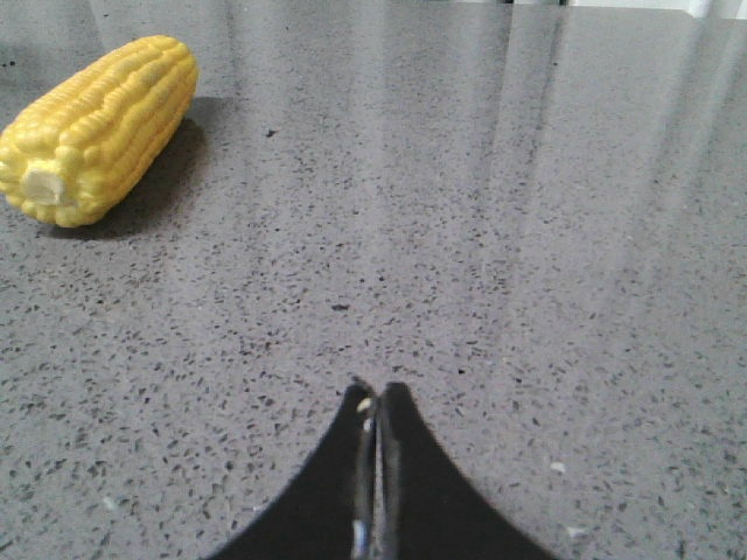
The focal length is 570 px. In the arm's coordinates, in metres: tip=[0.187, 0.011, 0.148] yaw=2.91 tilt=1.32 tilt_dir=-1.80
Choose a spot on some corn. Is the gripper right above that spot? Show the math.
Corn: at (100, 130)
Where the gripper would land: (381, 534)
Error right in the image ≈ -0.106 m
Error up in the image ≈ 0.138 m
Image right, in the arm's axes = (cos(yaw), sin(yaw)) = (cos(2.91), sin(2.91)) = (-0.973, 0.230)
Image up, in the arm's axes = (-sin(yaw), cos(yaw)) = (-0.230, -0.973)
Move = error right * image right + error up * image up = -0.106 * (-0.973, 0.230) + 0.138 * (-0.230, -0.973) = (0.071, -0.159) m
New position = tip + move = (0.187, 0.011) + (0.071, -0.159) = (0.258, -0.148) m
Length of the move = sqrt(0.071^2 + (-0.159)^2) = 0.174 m
Lined up (within 0.02 m)? 0.174 >= 0.02, so no
